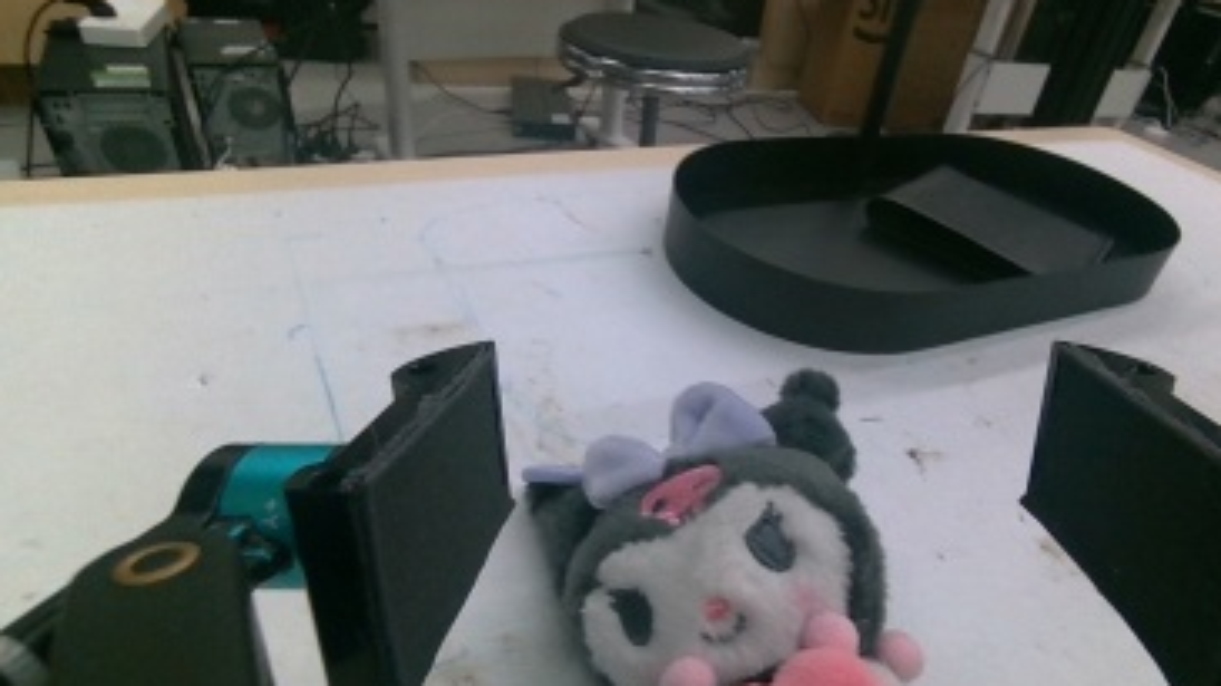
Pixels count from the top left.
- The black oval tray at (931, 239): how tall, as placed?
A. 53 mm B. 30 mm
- B
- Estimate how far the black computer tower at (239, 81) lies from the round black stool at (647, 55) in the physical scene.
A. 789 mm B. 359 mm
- A
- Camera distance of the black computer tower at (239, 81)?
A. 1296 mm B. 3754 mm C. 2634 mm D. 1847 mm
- A
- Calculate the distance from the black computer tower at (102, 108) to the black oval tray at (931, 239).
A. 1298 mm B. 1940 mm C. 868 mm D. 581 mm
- A
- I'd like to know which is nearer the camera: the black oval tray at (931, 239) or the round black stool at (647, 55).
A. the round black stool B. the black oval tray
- B
